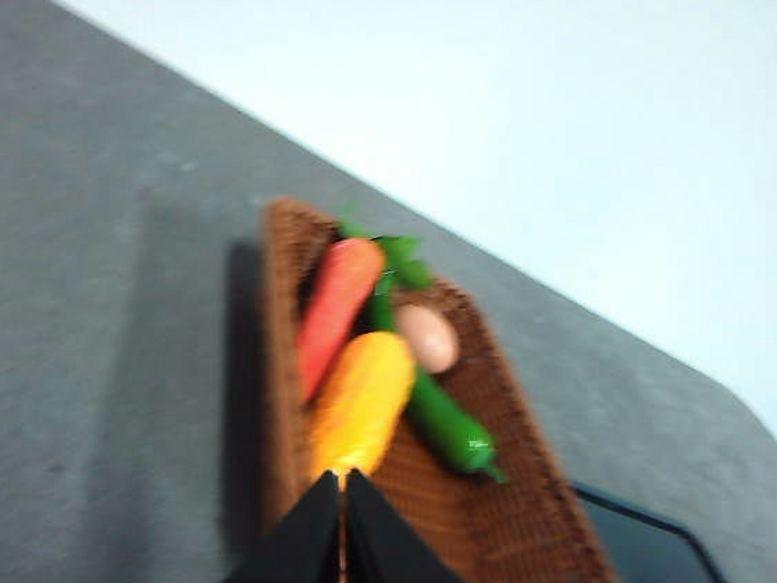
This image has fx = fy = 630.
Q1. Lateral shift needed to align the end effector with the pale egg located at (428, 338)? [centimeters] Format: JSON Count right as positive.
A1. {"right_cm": 6}

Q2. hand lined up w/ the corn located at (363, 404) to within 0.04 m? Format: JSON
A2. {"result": false}

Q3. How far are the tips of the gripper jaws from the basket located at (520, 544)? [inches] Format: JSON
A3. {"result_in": 11}

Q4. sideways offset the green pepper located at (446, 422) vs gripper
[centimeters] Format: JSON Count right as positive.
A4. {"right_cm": 6}

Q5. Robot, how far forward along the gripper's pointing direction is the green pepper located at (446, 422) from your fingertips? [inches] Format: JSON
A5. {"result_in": 10}

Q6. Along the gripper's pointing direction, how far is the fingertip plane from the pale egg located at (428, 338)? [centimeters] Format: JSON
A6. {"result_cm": 32}

